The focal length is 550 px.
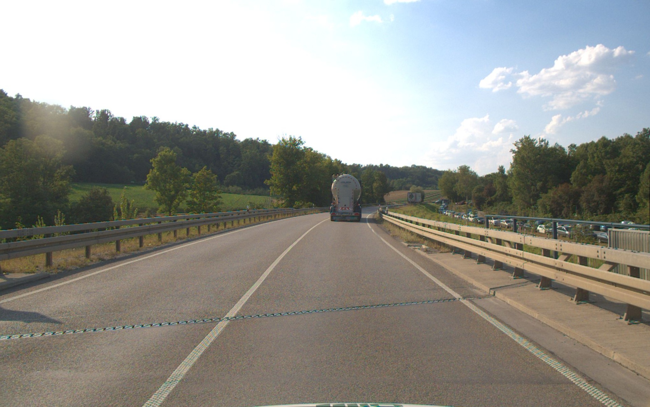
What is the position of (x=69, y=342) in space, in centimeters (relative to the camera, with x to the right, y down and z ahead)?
(-290, 150, 608)

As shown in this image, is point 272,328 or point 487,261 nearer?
point 272,328

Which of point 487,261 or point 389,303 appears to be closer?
point 389,303

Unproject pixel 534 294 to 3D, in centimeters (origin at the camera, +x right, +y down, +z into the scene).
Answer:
(329, 145, 883)

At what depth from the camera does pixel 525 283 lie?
32.8 feet

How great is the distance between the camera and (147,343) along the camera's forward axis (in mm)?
5922

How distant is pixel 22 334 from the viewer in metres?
6.43

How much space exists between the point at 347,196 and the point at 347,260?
30.4 meters

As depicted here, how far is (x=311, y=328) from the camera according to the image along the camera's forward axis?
6.84 metres

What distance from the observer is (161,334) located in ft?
21.0

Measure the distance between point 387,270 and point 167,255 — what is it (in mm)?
6558

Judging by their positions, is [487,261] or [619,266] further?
[487,261]

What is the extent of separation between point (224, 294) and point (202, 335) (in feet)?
9.50

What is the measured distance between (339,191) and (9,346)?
39662mm

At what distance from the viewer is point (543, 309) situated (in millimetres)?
7758

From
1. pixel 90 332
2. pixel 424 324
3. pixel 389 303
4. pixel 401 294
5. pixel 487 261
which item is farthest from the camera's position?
pixel 487 261

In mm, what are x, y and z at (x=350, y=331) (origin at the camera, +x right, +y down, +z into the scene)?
(250, 1538, 6739)

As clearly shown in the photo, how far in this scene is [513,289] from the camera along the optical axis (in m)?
9.42

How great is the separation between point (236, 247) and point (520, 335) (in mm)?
13068

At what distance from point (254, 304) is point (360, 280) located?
3.27 metres

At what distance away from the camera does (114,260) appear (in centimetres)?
1425

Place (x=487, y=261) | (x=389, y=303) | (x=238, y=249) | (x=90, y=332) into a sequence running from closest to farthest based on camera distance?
(x=90, y=332), (x=389, y=303), (x=487, y=261), (x=238, y=249)

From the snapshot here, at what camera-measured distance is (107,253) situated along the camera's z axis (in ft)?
56.2
